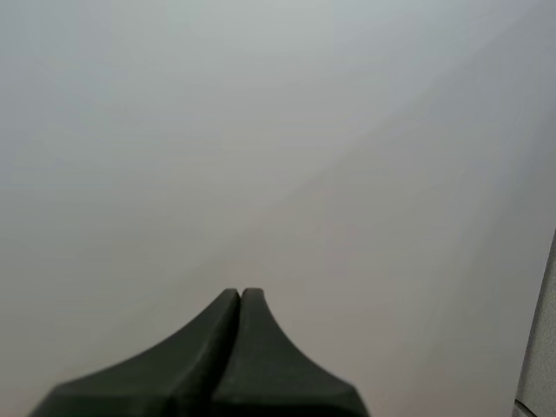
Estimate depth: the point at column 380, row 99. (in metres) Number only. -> 0.352
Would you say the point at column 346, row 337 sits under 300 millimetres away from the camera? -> No.
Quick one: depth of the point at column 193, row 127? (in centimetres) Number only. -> 33.9
